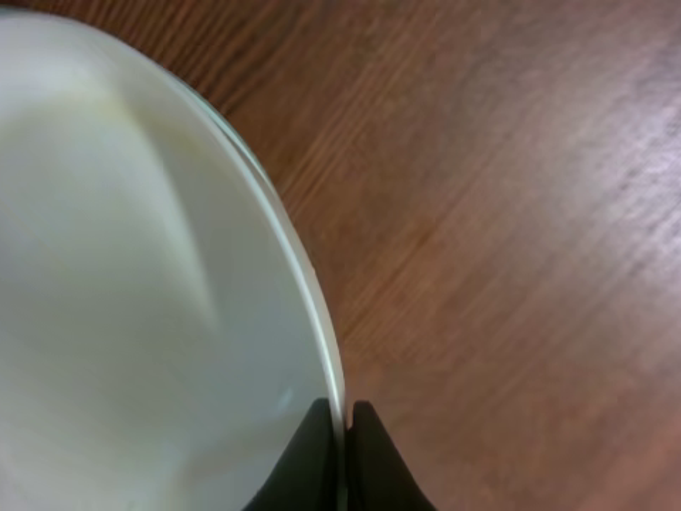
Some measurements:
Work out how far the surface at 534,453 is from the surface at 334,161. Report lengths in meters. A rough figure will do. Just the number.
0.16
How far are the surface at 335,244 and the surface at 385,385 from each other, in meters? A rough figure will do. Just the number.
0.07
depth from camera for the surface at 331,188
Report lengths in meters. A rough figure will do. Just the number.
0.17
